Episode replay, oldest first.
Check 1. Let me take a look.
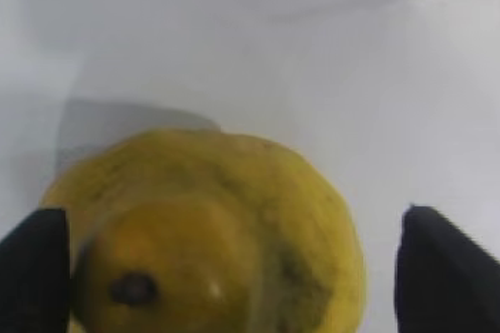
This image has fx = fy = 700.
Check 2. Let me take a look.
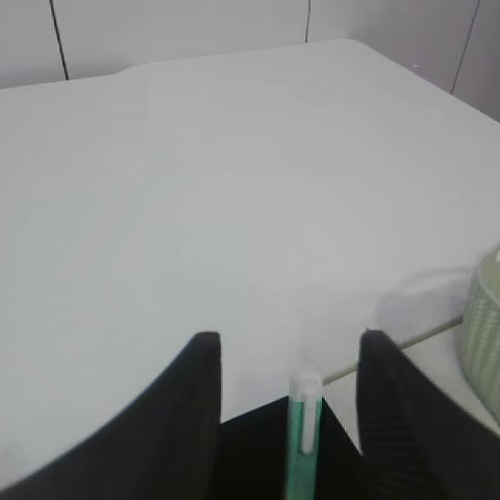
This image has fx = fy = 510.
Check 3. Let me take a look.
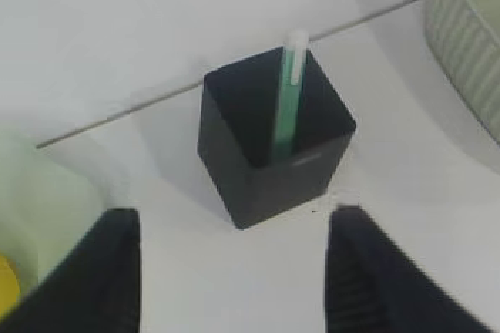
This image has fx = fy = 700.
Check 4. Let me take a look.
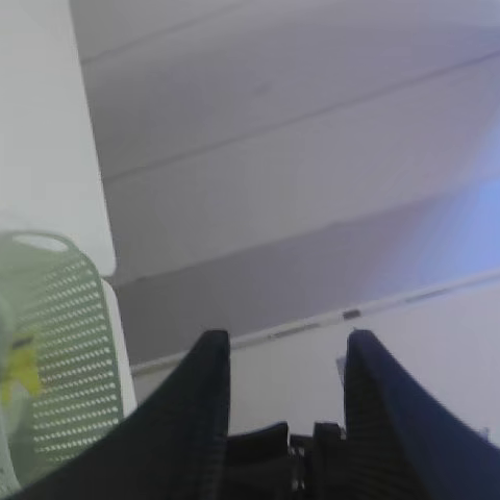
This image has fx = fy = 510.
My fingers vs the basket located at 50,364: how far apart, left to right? 226 mm to the left, more or less.
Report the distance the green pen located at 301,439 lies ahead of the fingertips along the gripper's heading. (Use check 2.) 81 mm ahead.
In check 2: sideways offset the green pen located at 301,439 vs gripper Probably 6 mm to the right.
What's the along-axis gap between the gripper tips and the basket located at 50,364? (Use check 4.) 317 mm along the approach axis.
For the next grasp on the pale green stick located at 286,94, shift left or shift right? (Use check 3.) That's right.
